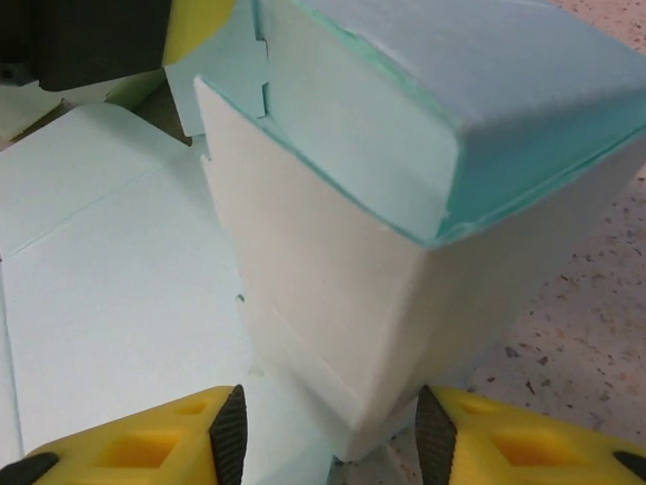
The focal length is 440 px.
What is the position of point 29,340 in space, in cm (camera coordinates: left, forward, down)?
(11.9, 17.4, 4.0)

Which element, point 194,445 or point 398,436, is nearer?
point 194,445

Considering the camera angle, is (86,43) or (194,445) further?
(86,43)

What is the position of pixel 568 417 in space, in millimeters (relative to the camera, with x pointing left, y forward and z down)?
(-76, 133, 54)

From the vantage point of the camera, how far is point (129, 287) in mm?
179

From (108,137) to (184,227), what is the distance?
0.07 m

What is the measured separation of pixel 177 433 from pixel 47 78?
4.59 inches

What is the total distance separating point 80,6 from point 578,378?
0.18 meters

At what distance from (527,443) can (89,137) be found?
0.760ft

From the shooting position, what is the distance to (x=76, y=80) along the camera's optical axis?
13.2cm

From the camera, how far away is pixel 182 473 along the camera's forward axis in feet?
0.19

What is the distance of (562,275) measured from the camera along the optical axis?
155 millimetres

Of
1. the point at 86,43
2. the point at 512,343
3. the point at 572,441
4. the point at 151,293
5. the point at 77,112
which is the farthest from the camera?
the point at 77,112

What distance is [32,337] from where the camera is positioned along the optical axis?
0.17 metres

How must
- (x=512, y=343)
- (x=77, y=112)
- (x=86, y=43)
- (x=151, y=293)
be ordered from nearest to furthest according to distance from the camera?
1. (x=86, y=43)
2. (x=512, y=343)
3. (x=151, y=293)
4. (x=77, y=112)

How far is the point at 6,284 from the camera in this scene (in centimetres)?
18.9

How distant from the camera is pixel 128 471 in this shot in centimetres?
5.9

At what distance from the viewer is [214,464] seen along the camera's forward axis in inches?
2.80

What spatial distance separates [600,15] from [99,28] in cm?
22.4

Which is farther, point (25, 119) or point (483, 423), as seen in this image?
point (25, 119)

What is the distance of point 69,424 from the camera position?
0.15 m

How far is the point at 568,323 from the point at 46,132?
257 mm

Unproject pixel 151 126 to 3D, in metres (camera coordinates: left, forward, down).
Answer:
(0.087, 0.220, -0.059)
